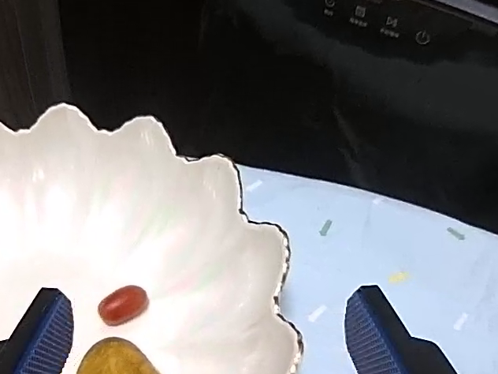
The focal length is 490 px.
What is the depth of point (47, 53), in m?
0.65
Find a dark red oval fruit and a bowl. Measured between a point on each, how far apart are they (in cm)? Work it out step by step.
Dark red oval fruit: pixel (124, 303), depth ~ 26.4 cm
Bowl: pixel (63, 203), depth ~ 31.2 cm
Difference in the image plane ~ 7.1 cm
Depth difference = 31.2 - 26.4 = 4.8 cm
Total distance = sqrt(difference in the image plane**2 + depth difference**2) = sqrt(7.1**2 + 4.8**2) = 8.6 cm
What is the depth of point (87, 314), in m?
0.28
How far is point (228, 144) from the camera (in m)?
0.55
